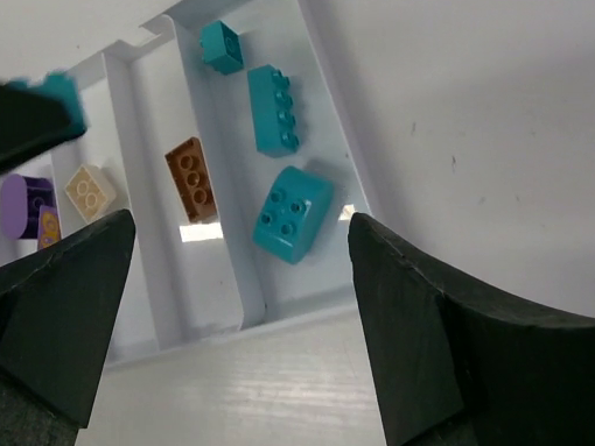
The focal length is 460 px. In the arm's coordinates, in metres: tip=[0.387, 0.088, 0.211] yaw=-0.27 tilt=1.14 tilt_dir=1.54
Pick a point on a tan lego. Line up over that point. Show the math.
Tan lego: pixel (89, 190)
Going straight down, the gripper lands at: (375, 244)
Error right in the picture: about -0.242 m
Error up in the picture: about 0.048 m
Picture right, in the arm's axes = (cos(yaw), sin(yaw)) = (cos(-0.27), sin(-0.27)) = (0.964, -0.267)
Picture up, in the arm's axes = (-sin(yaw), cos(yaw)) = (0.267, 0.964)
Move = error right * picture right + error up * picture up = -0.242 * (0.964, -0.267) + 0.048 * (0.267, 0.964) = (-0.220, 0.111) m
New position = tip + move = (0.387, 0.088) + (-0.220, 0.111) = (0.167, 0.199) m
Length of the move = sqrt((-0.220)^2 + 0.111^2) = 0.246 m
Lined up to begin with (within 0.02 m)? 0.246 >= 0.02, so no
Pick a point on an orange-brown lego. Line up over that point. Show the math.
Orange-brown lego: pixel (190, 178)
Going straight down, the gripper lands at: (375, 244)
Error right in the picture: about -0.145 m
Error up in the picture: about 0.054 m
Picture right, in the arm's axes = (cos(yaw), sin(yaw)) = (cos(-0.27), sin(-0.27)) = (0.964, -0.267)
Picture up, in the arm's axes = (-sin(yaw), cos(yaw)) = (0.267, 0.964)
Move = error right * picture right + error up * picture up = -0.145 * (0.964, -0.267) + 0.054 * (0.267, 0.964) = (-0.125, 0.091) m
New position = tip + move = (0.387, 0.088) + (-0.125, 0.091) = (0.262, 0.179) m
Length of the move = sqrt((-0.125)^2 + 0.091^2) = 0.155 m
Lined up to begin with (within 0.02 m)? 0.155 >= 0.02, so no
